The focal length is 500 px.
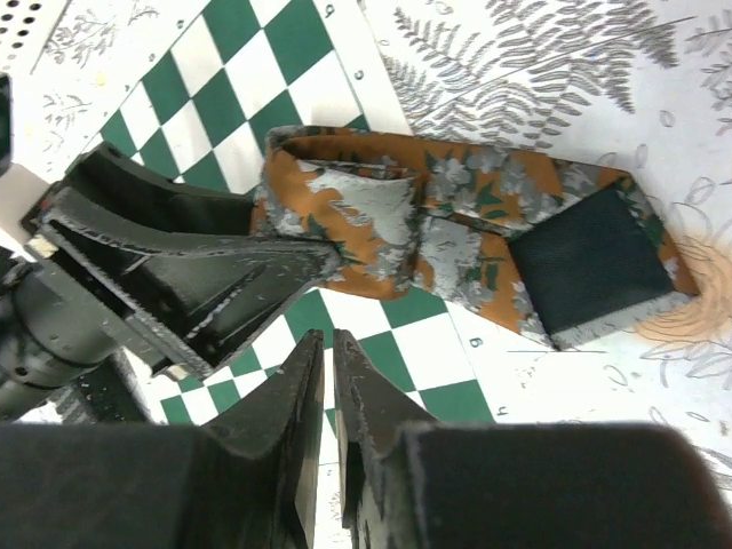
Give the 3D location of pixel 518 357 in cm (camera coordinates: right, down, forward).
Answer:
(7.3, 4.0, 24.4)

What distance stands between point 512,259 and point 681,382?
0.274ft

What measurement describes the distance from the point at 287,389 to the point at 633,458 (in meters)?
0.072

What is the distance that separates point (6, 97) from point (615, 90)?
0.247m

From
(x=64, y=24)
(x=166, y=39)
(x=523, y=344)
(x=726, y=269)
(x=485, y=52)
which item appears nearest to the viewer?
(x=726, y=269)

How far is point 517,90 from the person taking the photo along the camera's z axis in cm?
21.8

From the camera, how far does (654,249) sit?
0.197m

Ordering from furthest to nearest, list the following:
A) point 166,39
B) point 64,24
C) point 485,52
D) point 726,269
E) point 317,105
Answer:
point 64,24
point 166,39
point 317,105
point 485,52
point 726,269

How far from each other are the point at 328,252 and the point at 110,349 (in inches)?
4.53

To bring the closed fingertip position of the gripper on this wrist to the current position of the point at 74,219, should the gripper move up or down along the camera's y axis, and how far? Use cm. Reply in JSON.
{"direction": "up", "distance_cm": 4.1}

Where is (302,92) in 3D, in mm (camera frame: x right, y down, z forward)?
(-36, -101, 273)

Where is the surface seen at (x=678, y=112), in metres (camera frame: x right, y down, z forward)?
(0.115, -0.060, 0.191)

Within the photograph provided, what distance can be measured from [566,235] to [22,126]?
1.613ft

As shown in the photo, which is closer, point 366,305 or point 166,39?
point 366,305

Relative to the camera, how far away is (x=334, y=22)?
253 millimetres

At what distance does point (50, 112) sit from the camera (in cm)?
41.6

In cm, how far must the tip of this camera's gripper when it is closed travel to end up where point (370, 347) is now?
14.2

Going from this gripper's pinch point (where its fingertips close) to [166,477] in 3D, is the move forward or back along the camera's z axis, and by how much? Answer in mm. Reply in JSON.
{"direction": "back", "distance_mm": 115}

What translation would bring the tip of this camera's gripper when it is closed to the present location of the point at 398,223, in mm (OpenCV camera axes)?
(26, -43, 77)

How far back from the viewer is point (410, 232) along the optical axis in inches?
9.14

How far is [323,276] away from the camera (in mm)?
232

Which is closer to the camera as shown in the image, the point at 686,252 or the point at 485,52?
the point at 686,252

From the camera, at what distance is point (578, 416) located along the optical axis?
23.6 cm

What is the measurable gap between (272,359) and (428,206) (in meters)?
0.162

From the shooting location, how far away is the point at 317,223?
0.720 feet

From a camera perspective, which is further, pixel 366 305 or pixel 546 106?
pixel 366 305

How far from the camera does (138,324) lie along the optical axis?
203mm
